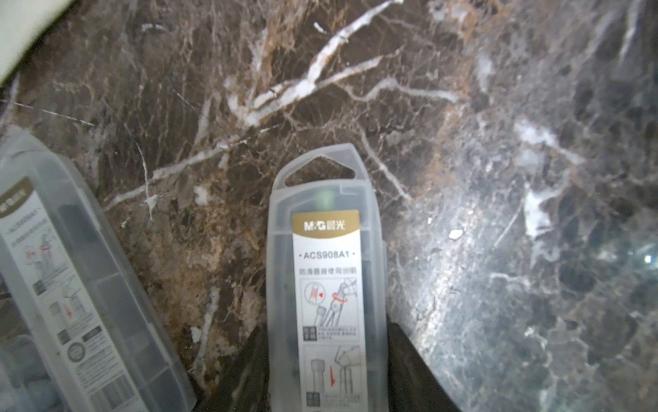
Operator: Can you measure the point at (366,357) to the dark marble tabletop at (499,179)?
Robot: 0.081 m
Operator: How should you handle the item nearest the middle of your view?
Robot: Grip it gently by its sides so that the plastic isn't squeezed out of shape or cracked.
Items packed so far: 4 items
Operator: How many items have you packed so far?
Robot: I have packed 4 items so far.
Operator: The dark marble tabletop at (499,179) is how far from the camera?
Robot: 0.092 m
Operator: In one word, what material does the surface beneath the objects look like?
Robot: Marble
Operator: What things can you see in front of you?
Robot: I can see two translucent plastic cases with printed labels on a brown, white-veined surface, plus a pale object at the top left corner.
